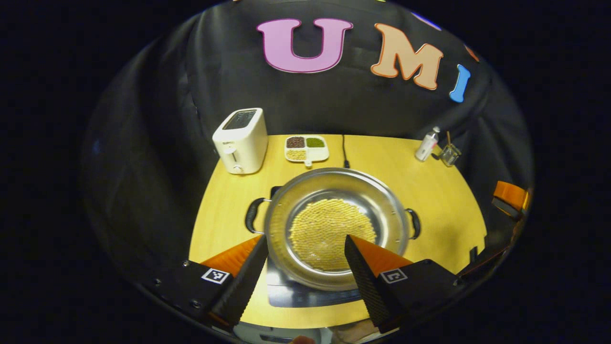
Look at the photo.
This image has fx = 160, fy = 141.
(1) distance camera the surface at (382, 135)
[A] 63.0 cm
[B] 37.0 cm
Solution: A
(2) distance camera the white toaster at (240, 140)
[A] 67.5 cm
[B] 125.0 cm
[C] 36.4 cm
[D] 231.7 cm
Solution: C
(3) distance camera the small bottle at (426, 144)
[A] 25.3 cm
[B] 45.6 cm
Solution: B
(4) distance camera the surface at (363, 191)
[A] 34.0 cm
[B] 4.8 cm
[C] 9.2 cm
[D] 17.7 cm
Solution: A
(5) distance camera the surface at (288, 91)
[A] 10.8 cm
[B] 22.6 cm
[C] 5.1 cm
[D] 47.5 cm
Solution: D
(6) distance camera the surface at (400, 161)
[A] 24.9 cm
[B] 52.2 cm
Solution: B
